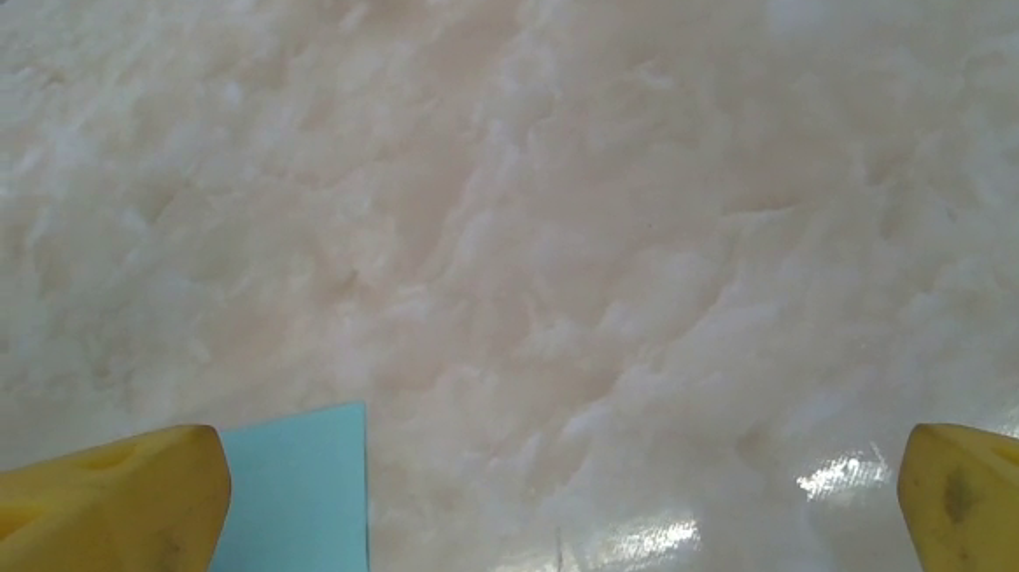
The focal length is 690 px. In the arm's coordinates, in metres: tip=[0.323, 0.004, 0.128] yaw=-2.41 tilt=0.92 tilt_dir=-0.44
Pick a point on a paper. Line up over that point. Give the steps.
Paper: at (298, 509)
Going straight down, the gripper lands at: (755, 462)
Offset right in the image ≈ -0.171 m
Offset up in the image ≈ -0.015 m
Image right, in the arm's axes = (cos(yaw), sin(yaw)) = (cos(-2.41), sin(-2.41)) = (-0.744, -0.668)
Image up, in the arm's axes = (-sin(yaw), cos(yaw)) = (0.668, -0.744)
Move = offset right × image right + offset up × image up = -0.171 × (-0.744, -0.668) + (-0.015) × (0.668, -0.744) = (0.117, 0.125) m
Goal = tip + move = (0.323, 0.004) + (0.117, 0.125) = (0.440, 0.129) m
Length of the move = √(0.117² + 0.125²) = 0.171 m
Already lined up (within 0.02 m)? 0.171 ≥ 0.02, so no
